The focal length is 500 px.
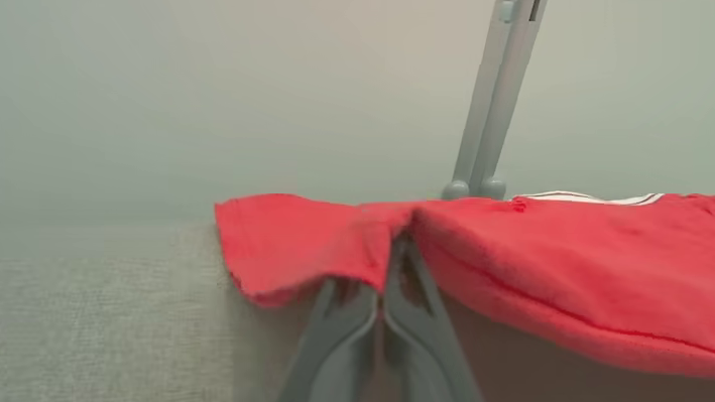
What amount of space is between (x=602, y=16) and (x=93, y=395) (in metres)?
0.697

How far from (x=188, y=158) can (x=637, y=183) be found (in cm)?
70.3

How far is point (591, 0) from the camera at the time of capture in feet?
2.062

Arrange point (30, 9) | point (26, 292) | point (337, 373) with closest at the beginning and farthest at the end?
point (337, 373) < point (26, 292) < point (30, 9)

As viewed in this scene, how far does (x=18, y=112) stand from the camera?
0.532 m

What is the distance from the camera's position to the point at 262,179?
2.103 ft

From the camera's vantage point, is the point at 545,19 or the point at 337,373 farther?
the point at 545,19

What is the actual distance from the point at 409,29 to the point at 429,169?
196 mm

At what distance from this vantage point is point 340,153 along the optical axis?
0.650 metres

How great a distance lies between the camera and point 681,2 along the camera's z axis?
66.1cm

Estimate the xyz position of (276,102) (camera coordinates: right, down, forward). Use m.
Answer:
(-0.096, -0.119, 0.595)

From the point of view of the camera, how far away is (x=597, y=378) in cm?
24.6

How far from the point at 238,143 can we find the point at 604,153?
0.552 metres

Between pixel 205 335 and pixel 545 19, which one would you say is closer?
pixel 205 335

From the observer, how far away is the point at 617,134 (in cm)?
74.9

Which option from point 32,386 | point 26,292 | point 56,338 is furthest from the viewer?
point 26,292

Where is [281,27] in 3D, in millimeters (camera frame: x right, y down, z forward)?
(-84, -194, 554)

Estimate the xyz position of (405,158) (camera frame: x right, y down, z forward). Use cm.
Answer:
(6.7, -5.8, 67.7)

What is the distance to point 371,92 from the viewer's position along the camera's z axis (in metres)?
0.617

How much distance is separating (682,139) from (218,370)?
2.735ft

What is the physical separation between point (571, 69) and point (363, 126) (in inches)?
11.73

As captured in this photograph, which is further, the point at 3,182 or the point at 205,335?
the point at 3,182

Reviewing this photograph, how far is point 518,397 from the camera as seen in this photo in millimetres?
230
